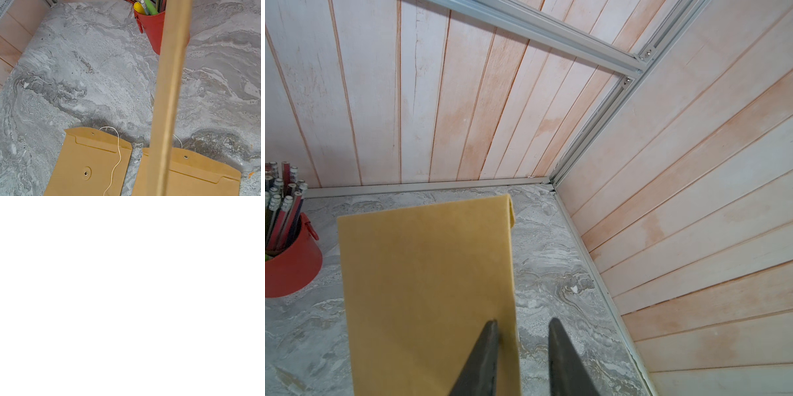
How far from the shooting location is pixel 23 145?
0.55 metres

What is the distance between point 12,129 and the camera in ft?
1.94

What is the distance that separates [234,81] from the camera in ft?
1.26

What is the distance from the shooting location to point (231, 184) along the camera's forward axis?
0.31 m

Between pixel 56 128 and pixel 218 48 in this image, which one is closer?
pixel 218 48

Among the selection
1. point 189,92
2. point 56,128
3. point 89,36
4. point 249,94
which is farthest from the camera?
point 89,36

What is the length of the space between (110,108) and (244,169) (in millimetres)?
294

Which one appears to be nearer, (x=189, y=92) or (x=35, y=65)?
(x=189, y=92)

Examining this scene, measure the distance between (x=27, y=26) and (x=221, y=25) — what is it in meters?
0.62

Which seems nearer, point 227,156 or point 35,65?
point 227,156

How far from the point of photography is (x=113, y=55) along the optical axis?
1.817 feet

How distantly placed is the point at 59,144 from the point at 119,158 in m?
0.17

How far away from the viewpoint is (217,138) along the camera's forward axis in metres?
0.35

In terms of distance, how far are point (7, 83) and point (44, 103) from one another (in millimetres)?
201

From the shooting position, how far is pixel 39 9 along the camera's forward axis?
0.76 m

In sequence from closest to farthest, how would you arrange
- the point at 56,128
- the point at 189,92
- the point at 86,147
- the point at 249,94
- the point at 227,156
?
the point at 227,156
the point at 249,94
the point at 189,92
the point at 86,147
the point at 56,128

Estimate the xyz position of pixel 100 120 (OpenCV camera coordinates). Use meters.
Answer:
(-0.066, 0.047, 0.480)

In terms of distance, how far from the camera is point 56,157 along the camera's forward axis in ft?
1.60

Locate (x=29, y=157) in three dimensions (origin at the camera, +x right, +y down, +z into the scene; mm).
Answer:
(-236, 132, 521)

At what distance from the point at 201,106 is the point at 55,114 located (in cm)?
36.0

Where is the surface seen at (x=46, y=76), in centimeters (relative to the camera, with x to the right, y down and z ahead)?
(-23.8, -5.7, 63.1)

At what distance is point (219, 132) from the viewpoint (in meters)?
0.36

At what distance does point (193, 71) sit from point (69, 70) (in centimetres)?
34.4
